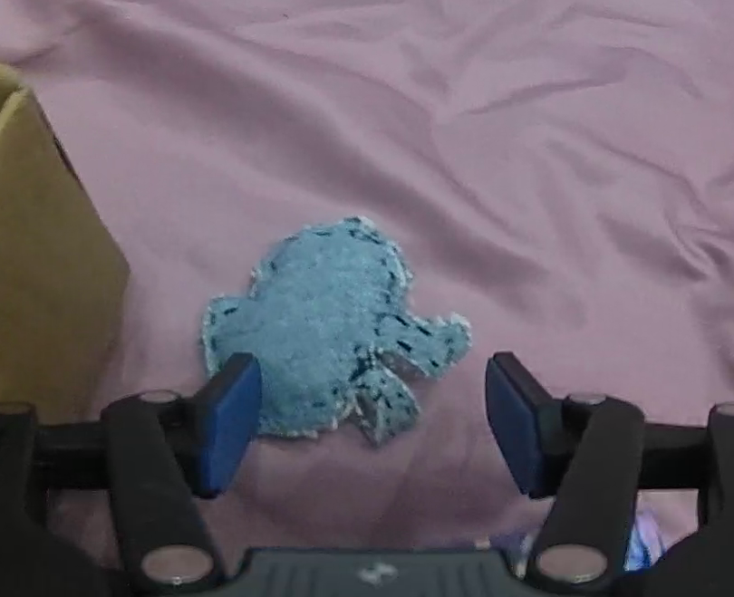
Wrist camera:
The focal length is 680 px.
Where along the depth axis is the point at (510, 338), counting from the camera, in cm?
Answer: 19.9
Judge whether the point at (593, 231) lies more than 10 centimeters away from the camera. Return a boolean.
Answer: True
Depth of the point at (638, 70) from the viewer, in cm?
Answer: 24.3
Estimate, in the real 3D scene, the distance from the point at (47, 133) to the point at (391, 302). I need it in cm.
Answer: 9.8
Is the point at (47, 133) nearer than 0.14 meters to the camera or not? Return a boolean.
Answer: True
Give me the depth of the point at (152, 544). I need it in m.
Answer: 0.067
